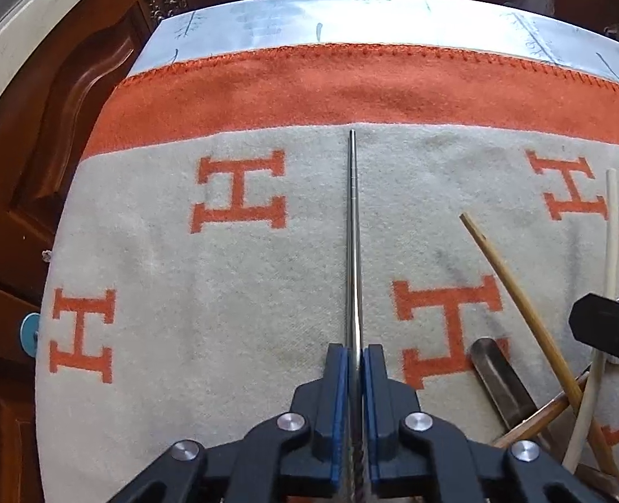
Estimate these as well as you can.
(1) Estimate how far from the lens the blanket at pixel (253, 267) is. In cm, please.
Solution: 14.4 centimetres
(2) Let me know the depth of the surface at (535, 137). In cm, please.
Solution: 15.9 centimetres
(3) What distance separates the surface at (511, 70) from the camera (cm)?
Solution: 18.4 centimetres
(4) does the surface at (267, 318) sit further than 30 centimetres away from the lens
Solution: nope
